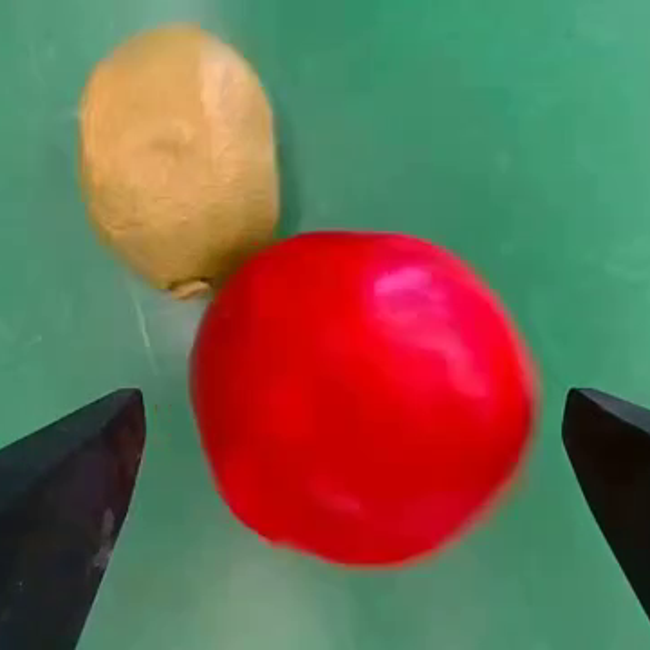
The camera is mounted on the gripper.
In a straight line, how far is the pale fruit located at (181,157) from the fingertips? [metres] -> Distance from the fingertips to the pale fruit located at (181,157): 0.066 m.
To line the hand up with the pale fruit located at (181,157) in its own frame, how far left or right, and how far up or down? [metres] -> The in-plane displacement from the gripper axis to the pale fruit located at (181,157) amounts to 0.038 m to the left and 0.046 m up.
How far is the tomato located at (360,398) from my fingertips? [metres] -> Right now, the tomato located at (360,398) is 0.011 m from the gripper tips.
